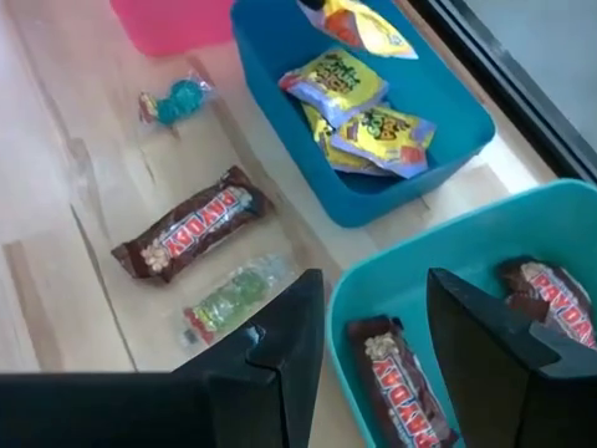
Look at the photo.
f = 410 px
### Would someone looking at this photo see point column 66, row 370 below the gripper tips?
Yes.

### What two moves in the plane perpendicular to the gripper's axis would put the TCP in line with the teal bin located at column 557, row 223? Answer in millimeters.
It's 132 millimeters right and 42 millimeters down.

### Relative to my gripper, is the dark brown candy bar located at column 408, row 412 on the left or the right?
From what I can see, right.

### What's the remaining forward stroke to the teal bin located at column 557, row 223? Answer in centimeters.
About 16.3 centimeters, forward only.

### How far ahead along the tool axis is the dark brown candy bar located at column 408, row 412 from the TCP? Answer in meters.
0.085 meters ahead.

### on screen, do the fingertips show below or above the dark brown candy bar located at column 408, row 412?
In the picture, the fingertips are above the dark brown candy bar located at column 408, row 412.

